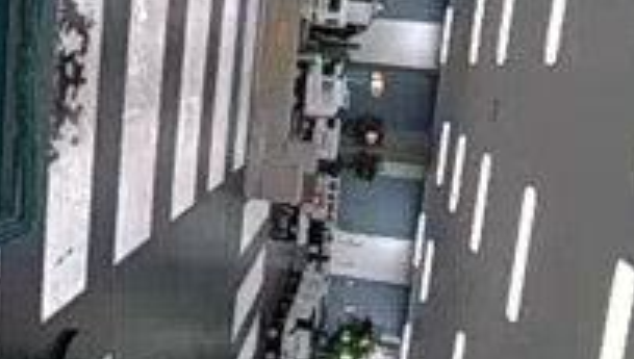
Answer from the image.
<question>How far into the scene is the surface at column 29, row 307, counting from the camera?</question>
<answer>Approximately 2389 mm.</answer>
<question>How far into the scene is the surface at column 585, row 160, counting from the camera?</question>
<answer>Approximately 5132 mm.</answer>
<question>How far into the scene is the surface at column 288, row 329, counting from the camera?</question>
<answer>Approximately 10081 mm.</answer>
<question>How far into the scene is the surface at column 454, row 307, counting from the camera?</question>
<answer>Approximately 9548 mm.</answer>
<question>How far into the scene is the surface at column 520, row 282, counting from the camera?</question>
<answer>Approximately 6476 mm.</answer>
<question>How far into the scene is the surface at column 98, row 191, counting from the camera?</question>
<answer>Approximately 2896 mm.</answer>
